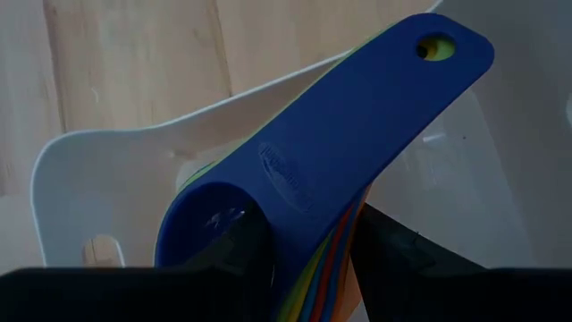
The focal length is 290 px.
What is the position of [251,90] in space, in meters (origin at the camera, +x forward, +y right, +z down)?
(0.176, -0.022, -0.044)

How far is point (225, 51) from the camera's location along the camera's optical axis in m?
0.18

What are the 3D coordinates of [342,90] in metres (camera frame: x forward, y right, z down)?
(0.083, 0.016, -0.021)

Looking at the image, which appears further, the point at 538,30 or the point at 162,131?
the point at 162,131

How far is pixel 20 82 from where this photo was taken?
21.7cm

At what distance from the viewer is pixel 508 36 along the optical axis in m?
0.14

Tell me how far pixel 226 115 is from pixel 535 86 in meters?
0.17

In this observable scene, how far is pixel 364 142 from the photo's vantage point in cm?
7.8

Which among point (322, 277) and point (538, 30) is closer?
point (322, 277)

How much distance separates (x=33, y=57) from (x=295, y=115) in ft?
0.79

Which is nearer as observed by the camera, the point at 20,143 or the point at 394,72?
the point at 394,72

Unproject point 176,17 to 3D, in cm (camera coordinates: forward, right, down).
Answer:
(18.8, -7.3, -9.6)

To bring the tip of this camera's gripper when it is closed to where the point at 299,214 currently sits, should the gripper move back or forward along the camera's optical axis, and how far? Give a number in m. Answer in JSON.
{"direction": "back", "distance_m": 0.031}

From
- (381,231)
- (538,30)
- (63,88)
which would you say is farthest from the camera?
(63,88)

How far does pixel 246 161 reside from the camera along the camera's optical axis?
8.7 centimetres

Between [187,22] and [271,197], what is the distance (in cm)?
15.7

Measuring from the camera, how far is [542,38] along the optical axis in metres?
0.14

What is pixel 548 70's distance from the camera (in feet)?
0.46

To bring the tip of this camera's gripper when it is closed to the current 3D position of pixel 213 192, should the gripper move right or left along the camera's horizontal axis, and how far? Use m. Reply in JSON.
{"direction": "left", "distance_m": 0.035}

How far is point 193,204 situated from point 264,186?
3.1cm

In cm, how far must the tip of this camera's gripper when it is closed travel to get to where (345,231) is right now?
2.4

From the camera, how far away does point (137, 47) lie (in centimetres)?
19.5

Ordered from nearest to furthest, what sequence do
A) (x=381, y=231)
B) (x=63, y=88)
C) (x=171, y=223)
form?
(x=381, y=231), (x=171, y=223), (x=63, y=88)

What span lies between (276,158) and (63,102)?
207 millimetres

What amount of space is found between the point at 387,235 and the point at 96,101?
21.4cm

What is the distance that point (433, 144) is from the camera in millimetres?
153

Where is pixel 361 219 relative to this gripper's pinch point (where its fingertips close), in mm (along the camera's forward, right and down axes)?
(-21, 12, -2)
